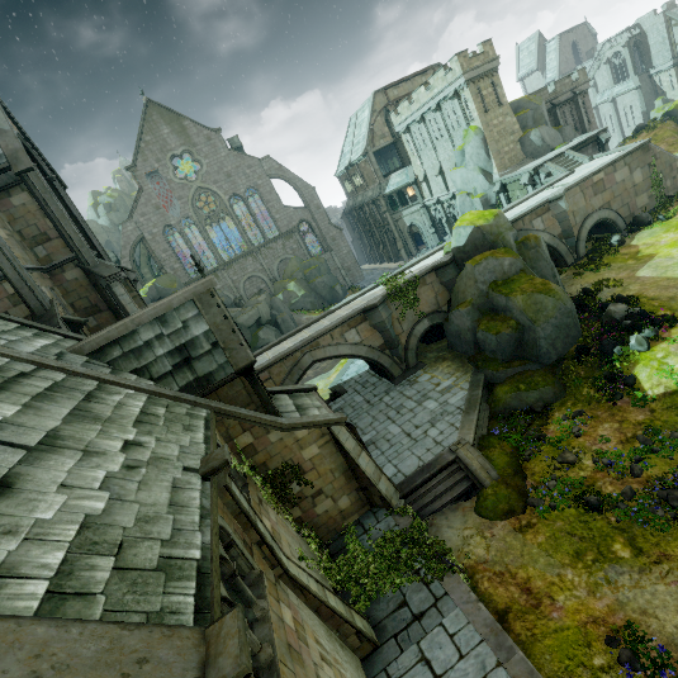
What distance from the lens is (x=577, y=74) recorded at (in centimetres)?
3997

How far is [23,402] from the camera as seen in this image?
9.20 metres

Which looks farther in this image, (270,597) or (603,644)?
(603,644)

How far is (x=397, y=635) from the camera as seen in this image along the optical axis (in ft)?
35.7

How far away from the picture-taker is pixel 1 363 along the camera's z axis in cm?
1088

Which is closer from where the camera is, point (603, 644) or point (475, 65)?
point (603, 644)

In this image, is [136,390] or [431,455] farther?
[431,455]

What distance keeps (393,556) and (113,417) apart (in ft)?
30.3

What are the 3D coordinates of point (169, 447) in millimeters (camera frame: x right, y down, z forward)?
(-3864, 2482, 9511)

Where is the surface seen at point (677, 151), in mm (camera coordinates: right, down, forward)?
(32526, -18028, 37208)

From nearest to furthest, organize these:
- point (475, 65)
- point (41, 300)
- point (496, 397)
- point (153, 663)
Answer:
point (153, 663) < point (41, 300) < point (496, 397) < point (475, 65)

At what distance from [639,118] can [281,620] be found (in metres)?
80.0

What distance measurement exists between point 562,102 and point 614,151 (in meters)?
14.8

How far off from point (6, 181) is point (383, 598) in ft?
70.4

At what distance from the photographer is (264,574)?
9181 millimetres

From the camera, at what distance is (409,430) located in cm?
1908

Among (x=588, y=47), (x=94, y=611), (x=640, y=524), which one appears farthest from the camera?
(x=588, y=47)

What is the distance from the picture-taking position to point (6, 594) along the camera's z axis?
4.67 metres

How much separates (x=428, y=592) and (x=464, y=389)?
1028cm

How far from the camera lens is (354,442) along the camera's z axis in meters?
15.0

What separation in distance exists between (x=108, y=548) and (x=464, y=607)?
29.8ft

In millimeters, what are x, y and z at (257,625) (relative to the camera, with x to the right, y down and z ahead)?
(-1490, 5314, 7739)

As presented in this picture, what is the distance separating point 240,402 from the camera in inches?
572
